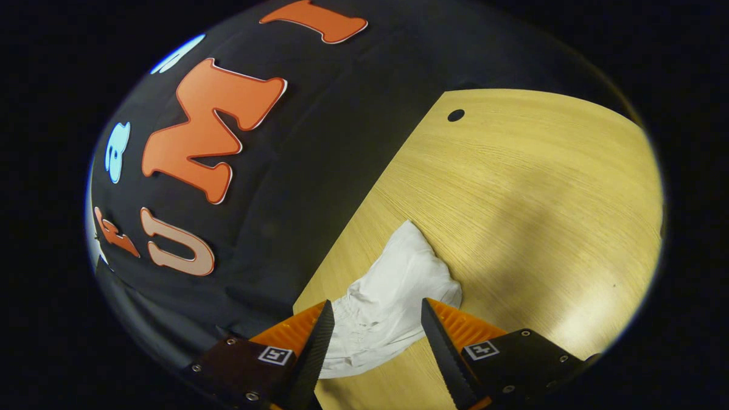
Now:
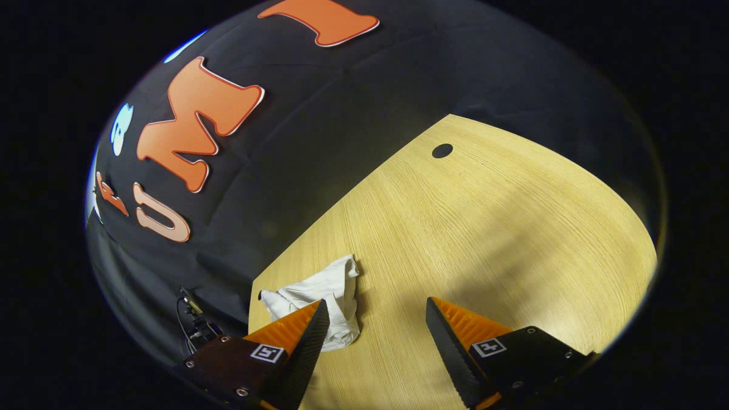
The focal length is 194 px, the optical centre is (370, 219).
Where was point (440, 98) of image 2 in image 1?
[433, 80]
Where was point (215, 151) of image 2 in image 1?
[238, 149]
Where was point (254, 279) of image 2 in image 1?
[294, 303]
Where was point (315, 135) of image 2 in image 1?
[340, 122]
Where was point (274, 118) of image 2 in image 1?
[297, 109]
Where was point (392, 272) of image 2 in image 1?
[473, 215]
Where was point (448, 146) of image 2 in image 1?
[459, 111]
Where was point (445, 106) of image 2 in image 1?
[439, 87]
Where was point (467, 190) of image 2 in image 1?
[497, 132]
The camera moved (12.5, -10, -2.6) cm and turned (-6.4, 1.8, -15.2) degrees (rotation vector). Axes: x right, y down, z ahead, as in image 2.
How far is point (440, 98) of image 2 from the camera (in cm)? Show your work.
In image 1: (433, 80)
Lens distortion: too large to triangulate
Estimated depth ≈ 41.8 cm
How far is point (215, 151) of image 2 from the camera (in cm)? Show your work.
In image 1: (238, 149)
Lens distortion: too large to triangulate
Estimated depth ≈ 32.9 cm
